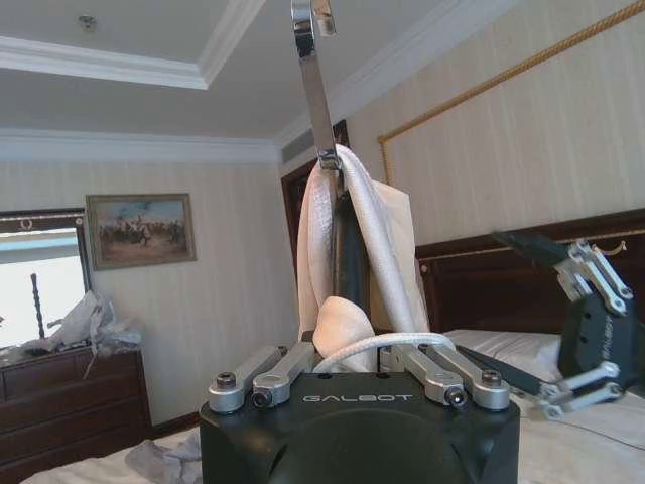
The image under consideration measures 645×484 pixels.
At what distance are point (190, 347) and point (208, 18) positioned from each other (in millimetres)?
2412

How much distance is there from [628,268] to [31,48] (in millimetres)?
3019

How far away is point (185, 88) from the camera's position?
2.601m

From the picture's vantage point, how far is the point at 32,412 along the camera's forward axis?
2.342 m

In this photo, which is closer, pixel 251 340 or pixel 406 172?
pixel 406 172

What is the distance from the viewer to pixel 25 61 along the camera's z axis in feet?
6.883

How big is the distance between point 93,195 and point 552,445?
10.594 ft

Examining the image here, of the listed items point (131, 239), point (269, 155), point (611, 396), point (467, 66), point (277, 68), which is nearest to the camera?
point (611, 396)

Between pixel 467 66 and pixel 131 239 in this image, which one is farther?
pixel 131 239

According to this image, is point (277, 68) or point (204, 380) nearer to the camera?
point (277, 68)

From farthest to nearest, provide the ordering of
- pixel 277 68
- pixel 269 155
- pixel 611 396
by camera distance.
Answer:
pixel 269 155
pixel 277 68
pixel 611 396

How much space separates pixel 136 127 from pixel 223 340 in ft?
6.112

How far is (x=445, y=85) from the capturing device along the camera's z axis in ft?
7.334

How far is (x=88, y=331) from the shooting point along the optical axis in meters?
2.539

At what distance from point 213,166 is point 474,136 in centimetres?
230.8

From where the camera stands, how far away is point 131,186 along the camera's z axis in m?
3.184

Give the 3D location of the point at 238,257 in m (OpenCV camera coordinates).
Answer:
(-0.770, 0.089, 3.603)

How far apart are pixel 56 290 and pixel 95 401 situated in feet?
2.806

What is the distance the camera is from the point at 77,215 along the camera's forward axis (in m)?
2.914

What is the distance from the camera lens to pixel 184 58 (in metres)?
2.449

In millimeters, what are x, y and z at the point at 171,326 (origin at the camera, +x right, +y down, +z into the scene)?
(-1234, 638, 3234)

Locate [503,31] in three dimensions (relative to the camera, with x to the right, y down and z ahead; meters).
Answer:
(0.882, -1.060, 1.939)

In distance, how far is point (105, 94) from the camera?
8.178ft
